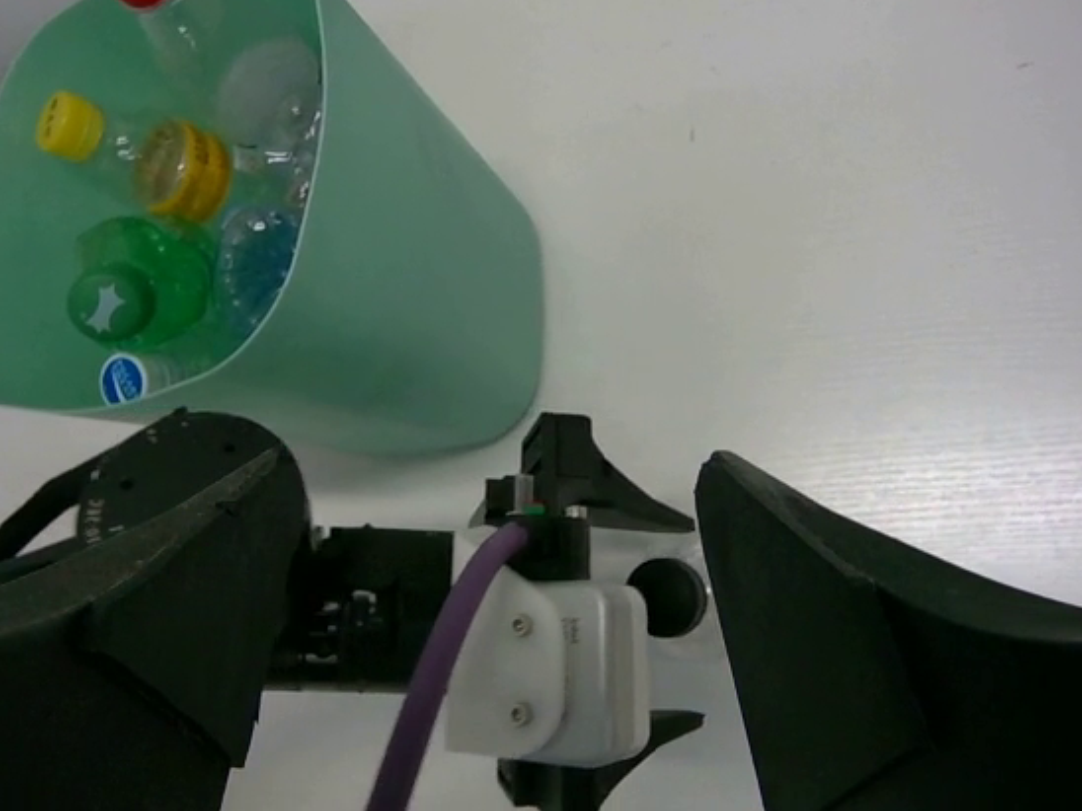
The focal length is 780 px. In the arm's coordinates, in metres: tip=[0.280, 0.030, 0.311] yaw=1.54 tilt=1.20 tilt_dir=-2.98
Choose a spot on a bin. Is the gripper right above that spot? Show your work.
Bin: at (399, 342)
Spot straight below the gripper: (761, 542)
Error right in the picture ≈ -0.121 m
Error up in the picture ≈ 0.081 m
Picture right, in the arm's axes = (cos(yaw), sin(yaw)) = (cos(1.54), sin(1.54)) = (0.031, 1.000)
Picture up, in the arm's axes = (-sin(yaw), cos(yaw)) = (-1.000, 0.031)
Move = error right * picture right + error up * picture up = -0.121 * (0.031, 1.000) + 0.081 * (-1.000, 0.031) = (-0.085, -0.118) m
Target = tip + move = (0.280, 0.030) + (-0.085, -0.118) = (0.195, -0.088) m
Distance to move = sqrt((-0.085)^2 + (-0.118)^2) = 0.145 m
Lined up (within 0.02 m)? 0.145 >= 0.02, so no
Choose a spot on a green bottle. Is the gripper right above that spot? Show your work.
Green bottle: at (139, 291)
Spot straight below the gripper: (761, 542)
Error right in the picture ≈ -0.197 m
Error up in the picture ≈ 0.093 m
Picture right, in the arm's axes = (cos(yaw), sin(yaw)) = (cos(1.54), sin(1.54)) = (0.031, 1.000)
Picture up, in the arm's axes = (-sin(yaw), cos(yaw)) = (-1.000, 0.031)
Move = error right * picture right + error up * picture up = -0.197 * (0.031, 1.000) + 0.093 * (-1.000, 0.031) = (-0.099, -0.194) m
Target = tip + move = (0.280, 0.030) + (-0.099, -0.194) = (0.181, -0.164) m
Distance to move = sqrt((-0.099)^2 + (-0.194)^2) = 0.218 m
Lined up (within 0.02 m)? 0.218 >= 0.02, so no
